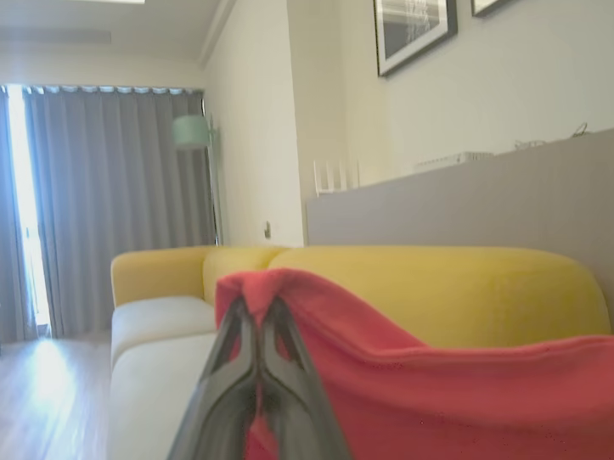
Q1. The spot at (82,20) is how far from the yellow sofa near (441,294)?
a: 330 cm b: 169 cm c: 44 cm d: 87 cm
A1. a

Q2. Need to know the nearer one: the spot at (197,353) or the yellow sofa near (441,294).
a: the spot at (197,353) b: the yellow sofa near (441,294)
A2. b

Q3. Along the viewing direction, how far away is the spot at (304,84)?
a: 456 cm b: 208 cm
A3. b

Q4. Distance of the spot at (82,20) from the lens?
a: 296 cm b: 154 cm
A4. a

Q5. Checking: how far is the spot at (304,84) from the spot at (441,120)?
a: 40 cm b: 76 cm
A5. b

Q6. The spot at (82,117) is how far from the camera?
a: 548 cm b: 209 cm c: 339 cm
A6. c

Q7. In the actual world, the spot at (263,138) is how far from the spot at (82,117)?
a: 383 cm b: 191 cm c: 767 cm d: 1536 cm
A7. b

